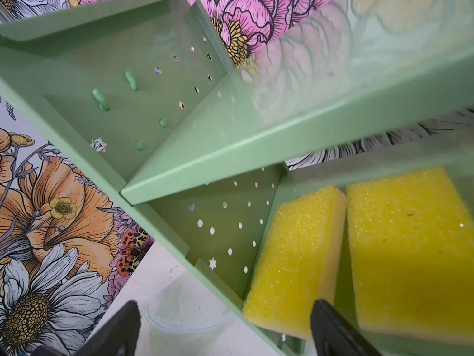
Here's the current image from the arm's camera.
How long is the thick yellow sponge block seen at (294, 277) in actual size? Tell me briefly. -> Roughly 116 millimetres.
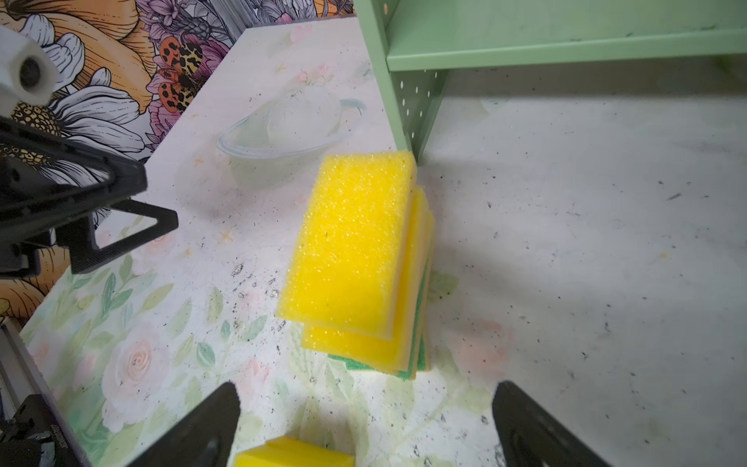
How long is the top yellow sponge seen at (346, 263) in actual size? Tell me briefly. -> Roughly 111 millimetres.
